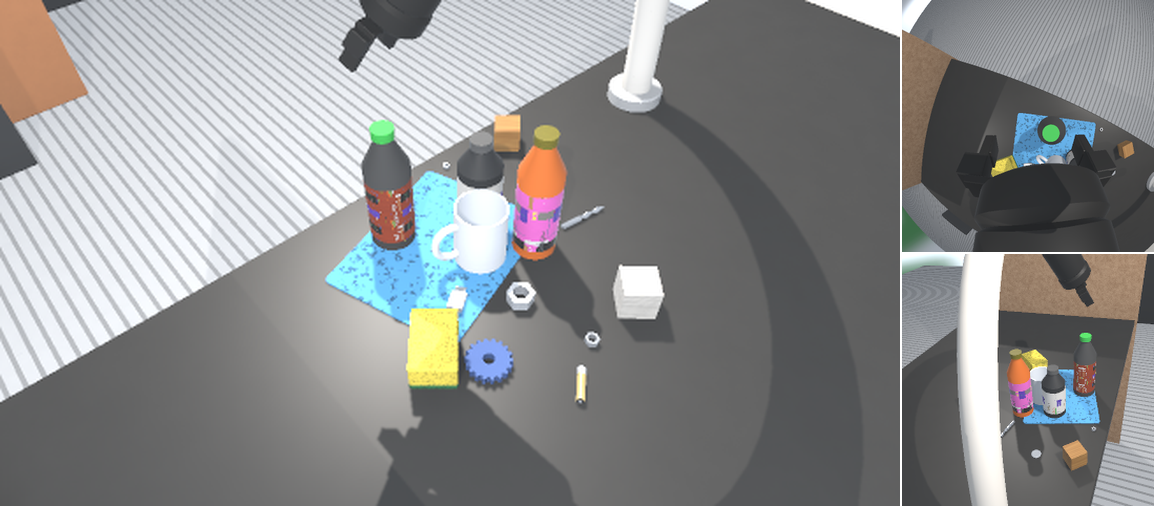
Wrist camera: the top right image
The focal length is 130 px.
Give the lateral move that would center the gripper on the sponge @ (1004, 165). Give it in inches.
3 left
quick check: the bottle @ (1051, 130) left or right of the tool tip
right
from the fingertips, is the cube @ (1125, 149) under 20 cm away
no
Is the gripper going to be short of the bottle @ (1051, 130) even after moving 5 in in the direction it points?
no
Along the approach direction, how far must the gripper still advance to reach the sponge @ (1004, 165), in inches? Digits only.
7
